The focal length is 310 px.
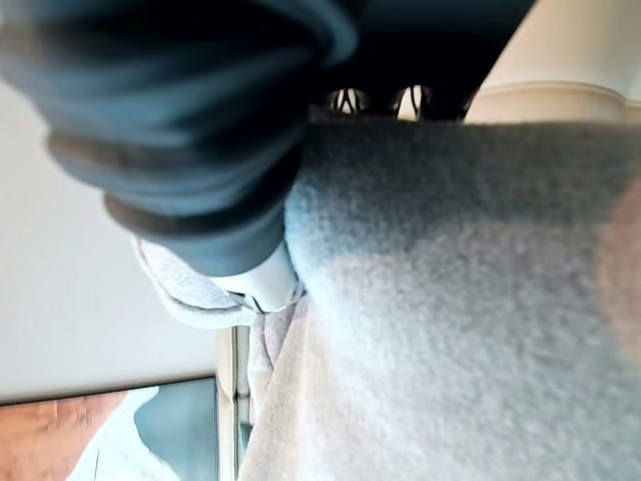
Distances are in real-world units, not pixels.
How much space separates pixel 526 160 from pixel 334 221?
0.145 feet

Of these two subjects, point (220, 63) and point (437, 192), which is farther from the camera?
point (437, 192)

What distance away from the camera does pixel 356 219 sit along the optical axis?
81 mm

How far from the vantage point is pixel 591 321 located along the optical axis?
0.216ft

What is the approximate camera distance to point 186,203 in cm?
6.3

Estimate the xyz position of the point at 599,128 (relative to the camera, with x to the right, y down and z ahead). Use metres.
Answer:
(0.060, -0.026, 0.064)

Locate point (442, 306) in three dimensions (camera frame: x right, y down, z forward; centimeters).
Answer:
(3.3, 1.2, 7.7)

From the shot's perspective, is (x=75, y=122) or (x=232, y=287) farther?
(x=232, y=287)

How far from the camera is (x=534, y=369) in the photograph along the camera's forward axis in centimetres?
7.1

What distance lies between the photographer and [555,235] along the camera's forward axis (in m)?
0.067

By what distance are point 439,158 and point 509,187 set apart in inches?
0.63

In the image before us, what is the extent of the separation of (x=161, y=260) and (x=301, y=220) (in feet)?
0.166

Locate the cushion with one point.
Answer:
[451,332]

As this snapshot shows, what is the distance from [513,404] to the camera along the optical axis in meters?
0.073

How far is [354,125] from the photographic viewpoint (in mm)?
80

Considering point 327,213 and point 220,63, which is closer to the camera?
point 220,63

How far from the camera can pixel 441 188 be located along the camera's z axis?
7.4cm
